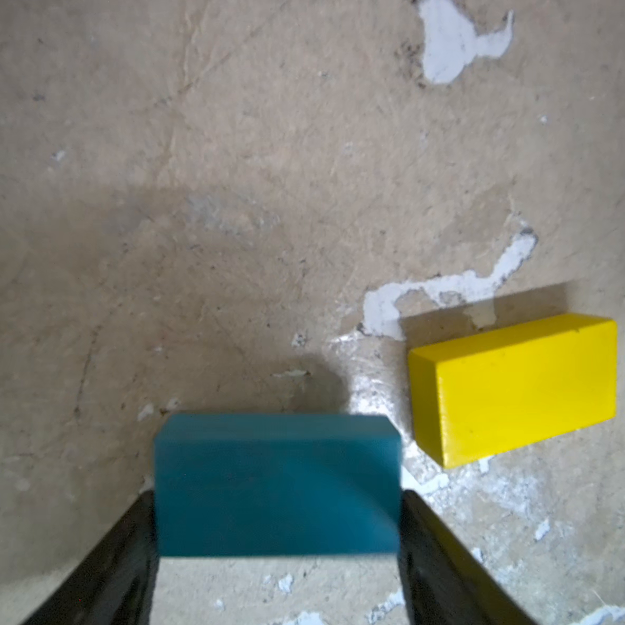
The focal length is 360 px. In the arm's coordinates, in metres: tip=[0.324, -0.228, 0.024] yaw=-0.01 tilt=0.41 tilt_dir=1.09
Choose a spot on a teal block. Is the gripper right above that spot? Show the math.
Teal block: at (271, 484)
Going straight down, the gripper lands at: (284, 512)
Gap right in the image ≈ -0.005 m
Gap up in the image ≈ 0.013 m
Image right, in the arm's axes = (cos(yaw), sin(yaw)) = (cos(-0.01), sin(-0.01)) = (1.000, -0.010)
Image up, in the arm's axes = (-sin(yaw), cos(yaw)) = (0.010, 1.000)
Move = gap right × image right + gap up × image up = -0.005 × (1.000, -0.010) + 0.013 × (0.010, 1.000) = (-0.005, 0.013) m
Target = tip + move = (0.324, -0.228) + (-0.005, 0.013) = (0.319, -0.215) m
Distance to move = √((-0.005)² + 0.013²) = 0.014 m
Lined up (within 0.02 m)? 0.014 < 0.02, so yes
